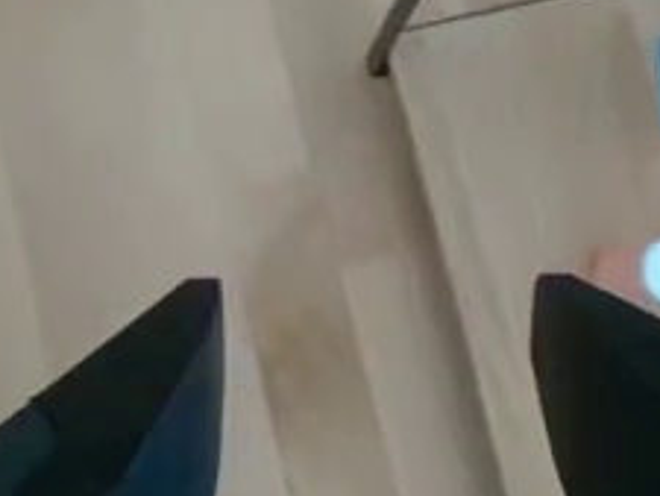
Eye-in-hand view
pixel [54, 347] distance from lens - 0.44 meters.
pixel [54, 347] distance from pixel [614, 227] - 0.26 meters.
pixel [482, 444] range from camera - 0.45 meters.
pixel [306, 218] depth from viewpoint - 0.45 meters.
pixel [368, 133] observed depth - 0.45 meters.
